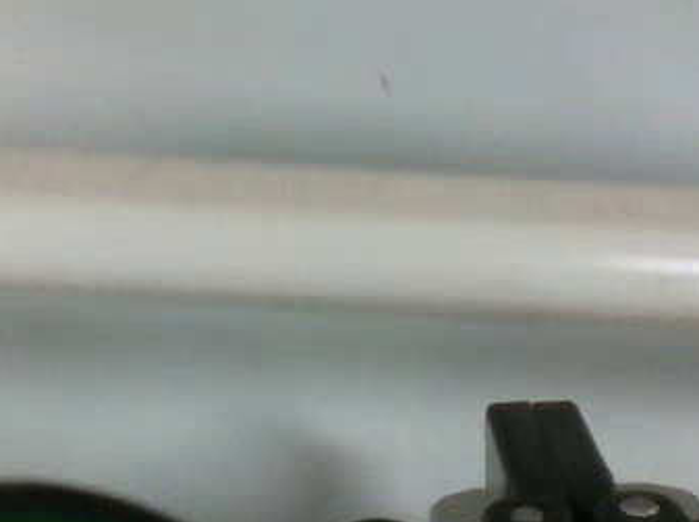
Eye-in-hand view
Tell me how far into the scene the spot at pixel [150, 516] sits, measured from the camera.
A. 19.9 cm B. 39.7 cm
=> A
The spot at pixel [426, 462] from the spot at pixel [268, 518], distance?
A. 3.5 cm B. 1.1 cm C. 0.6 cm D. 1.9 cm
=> A
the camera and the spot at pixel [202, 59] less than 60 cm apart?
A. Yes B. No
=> A
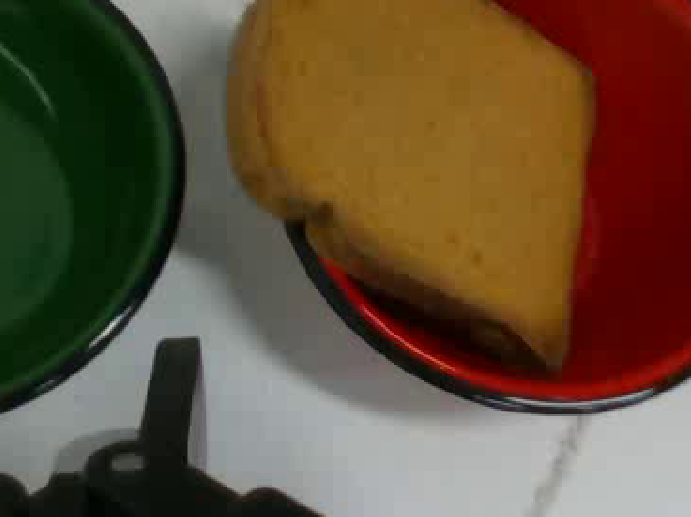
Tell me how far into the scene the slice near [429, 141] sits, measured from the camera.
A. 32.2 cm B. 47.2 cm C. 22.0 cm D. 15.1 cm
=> A
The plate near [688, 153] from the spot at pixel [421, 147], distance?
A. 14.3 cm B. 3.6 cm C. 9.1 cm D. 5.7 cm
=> C
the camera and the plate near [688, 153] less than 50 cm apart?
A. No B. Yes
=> B
